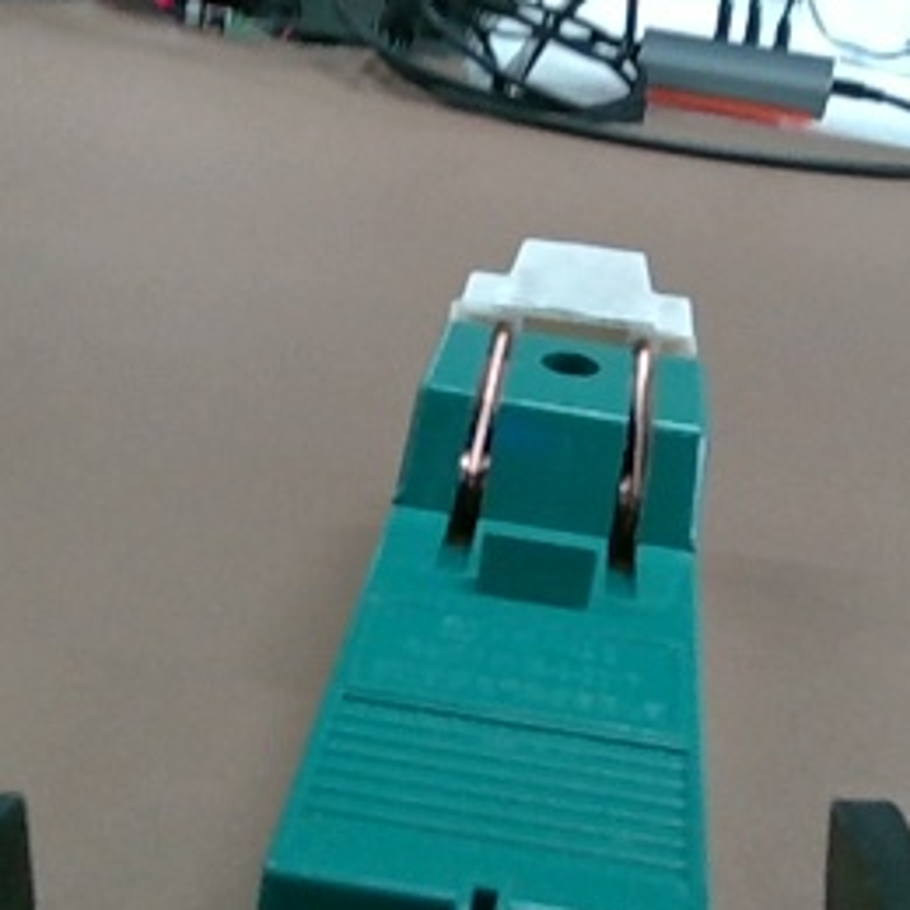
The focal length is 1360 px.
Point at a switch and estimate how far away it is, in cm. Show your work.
Pixel: (502, 719)
Edges: (336, 654), (703, 710)
Apparent size = sqrt((703 - 336)^2 + (710 - 654)^2) = 371 px
Real size ≈ 4.3 cm
Distance = focal length * real size / apparent size = 1360 * 4.3 / 371 = 15.8 cm
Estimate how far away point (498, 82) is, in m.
0.589
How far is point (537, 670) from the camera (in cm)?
16.1
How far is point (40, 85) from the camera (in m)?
0.509
